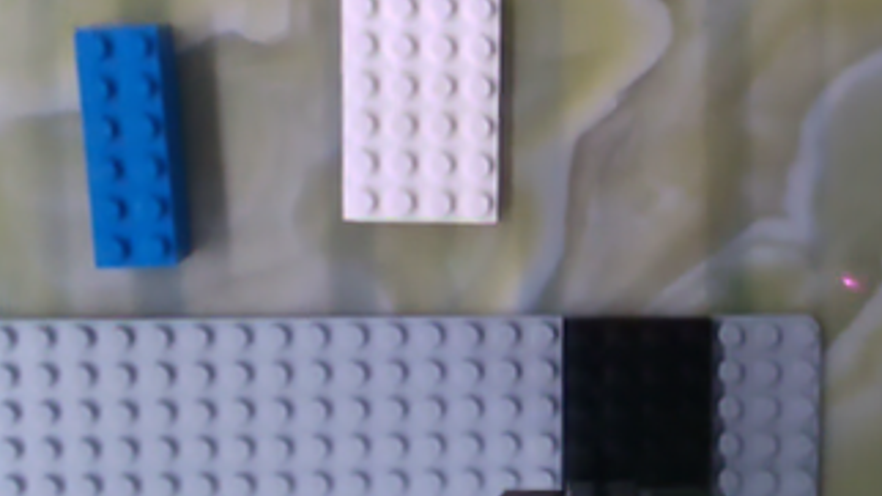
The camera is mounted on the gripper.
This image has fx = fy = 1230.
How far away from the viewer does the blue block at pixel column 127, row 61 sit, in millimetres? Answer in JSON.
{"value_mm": 244}
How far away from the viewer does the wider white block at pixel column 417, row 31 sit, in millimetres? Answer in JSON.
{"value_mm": 253}
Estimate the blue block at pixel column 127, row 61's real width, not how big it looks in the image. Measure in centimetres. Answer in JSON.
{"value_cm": 1.9}
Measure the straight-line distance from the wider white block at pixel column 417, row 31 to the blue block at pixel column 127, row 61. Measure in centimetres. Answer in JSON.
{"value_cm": 5.7}
